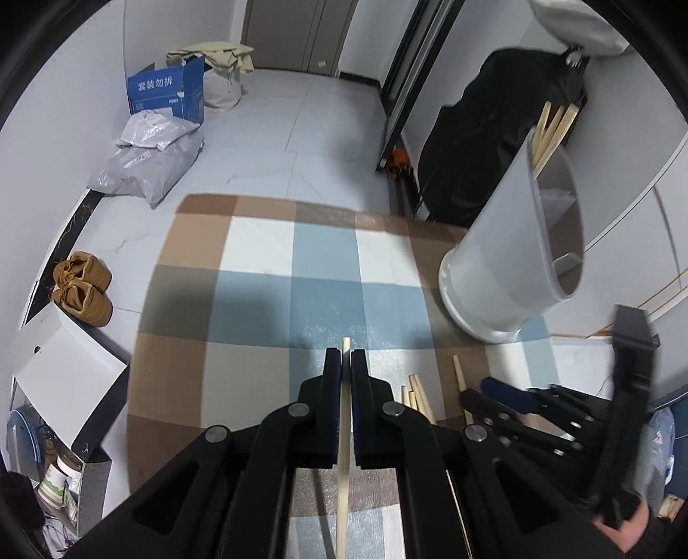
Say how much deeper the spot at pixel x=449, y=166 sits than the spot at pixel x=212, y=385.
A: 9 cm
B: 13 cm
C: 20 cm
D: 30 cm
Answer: D
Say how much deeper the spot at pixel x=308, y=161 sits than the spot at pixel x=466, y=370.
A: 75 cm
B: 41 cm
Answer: A
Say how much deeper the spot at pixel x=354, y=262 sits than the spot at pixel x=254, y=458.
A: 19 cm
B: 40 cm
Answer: A
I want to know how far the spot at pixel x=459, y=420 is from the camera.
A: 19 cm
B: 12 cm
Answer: A
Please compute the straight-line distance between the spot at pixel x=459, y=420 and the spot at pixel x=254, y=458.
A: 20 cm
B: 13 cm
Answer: A
